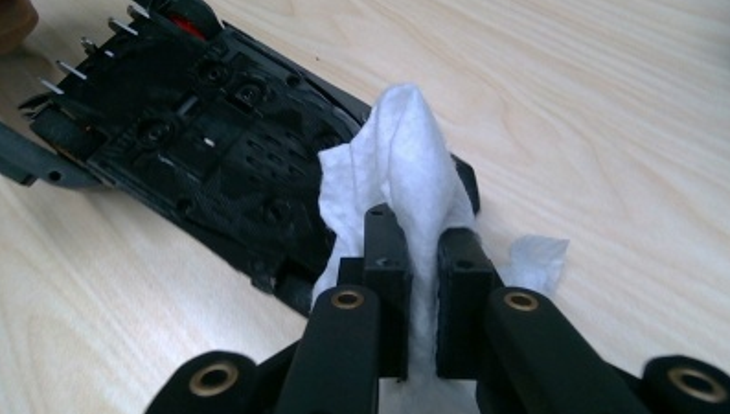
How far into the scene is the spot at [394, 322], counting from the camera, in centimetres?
~7.5 centimetres
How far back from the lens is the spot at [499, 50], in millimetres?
~183 millimetres
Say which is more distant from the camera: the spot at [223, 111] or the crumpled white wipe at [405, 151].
the spot at [223, 111]
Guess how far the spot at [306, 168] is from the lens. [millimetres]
~125 millimetres
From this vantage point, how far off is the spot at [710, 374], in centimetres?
~5.2 centimetres
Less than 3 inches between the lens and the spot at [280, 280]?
no
